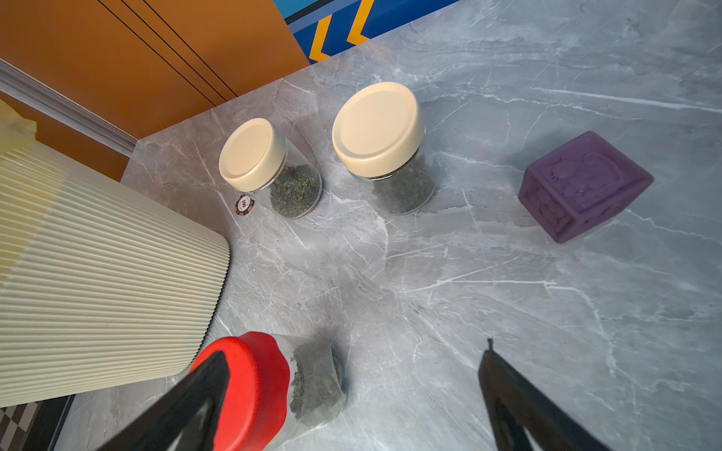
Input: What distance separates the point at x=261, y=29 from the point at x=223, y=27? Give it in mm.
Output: 70 mm
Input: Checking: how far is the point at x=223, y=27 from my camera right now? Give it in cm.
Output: 46.2 cm
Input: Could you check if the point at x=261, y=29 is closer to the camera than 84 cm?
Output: yes
